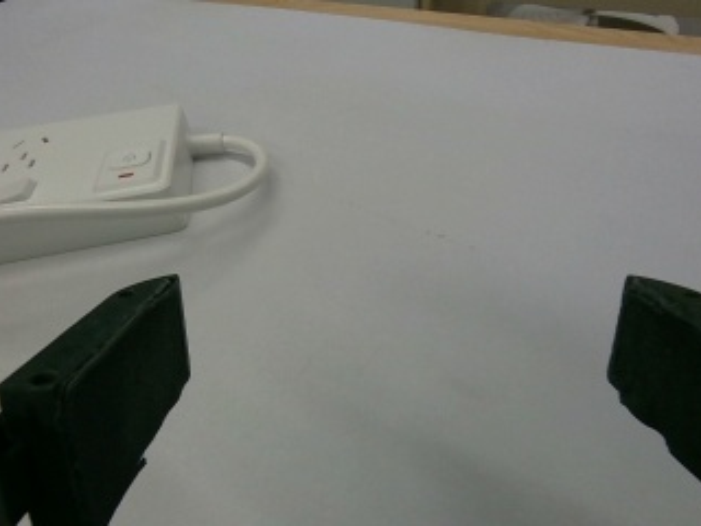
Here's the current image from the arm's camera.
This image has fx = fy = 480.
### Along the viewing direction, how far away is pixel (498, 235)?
20.0 cm.

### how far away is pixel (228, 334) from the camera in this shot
17.5 cm.

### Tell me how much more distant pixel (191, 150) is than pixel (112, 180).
5.2 cm.

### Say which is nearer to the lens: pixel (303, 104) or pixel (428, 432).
Pixel (428, 432).

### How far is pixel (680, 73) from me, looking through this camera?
29.2 cm.

